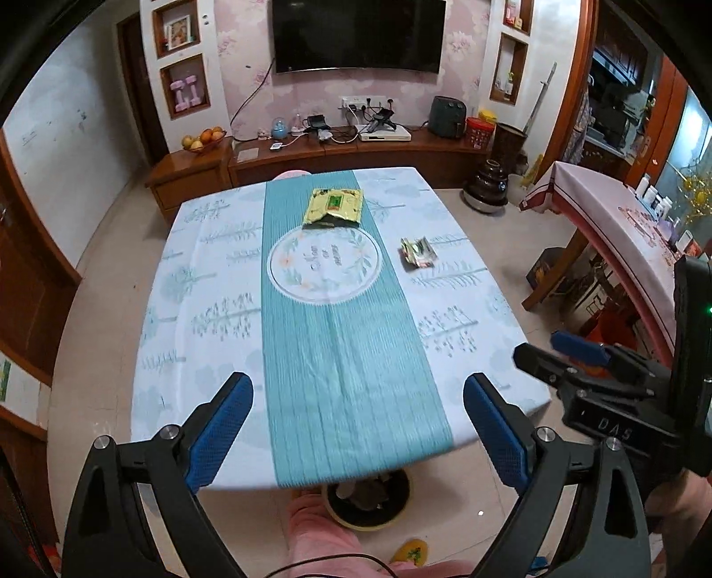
farther one between the spot at x=157, y=138 and the spot at x=528, y=107:
spot at x=157, y=138
the spot at x=304, y=474 vs the spot at x=269, y=134 farther:
spot at x=269, y=134
real distance the spot at x=304, y=474 to the spot at x=286, y=283 (m):
0.3
the spot at x=178, y=131 to the spot at x=471, y=399 depth separation (m):
1.1
viewer distance to the spot at x=286, y=283 (m):
0.4
3D dist the spot at x=178, y=131 to the spot at x=528, y=107 (m):
2.5
